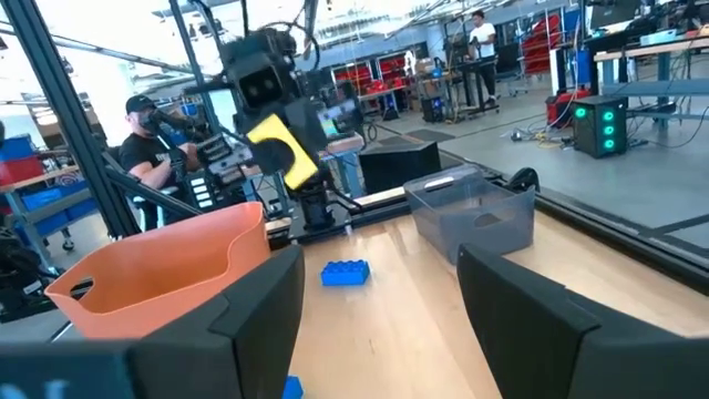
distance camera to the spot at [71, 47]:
390.4 centimetres
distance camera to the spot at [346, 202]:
75.1 centimetres
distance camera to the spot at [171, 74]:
443.9 centimetres
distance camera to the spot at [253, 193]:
198.0 centimetres
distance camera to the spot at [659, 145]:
303.4 centimetres
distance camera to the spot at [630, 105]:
339.2 centimetres
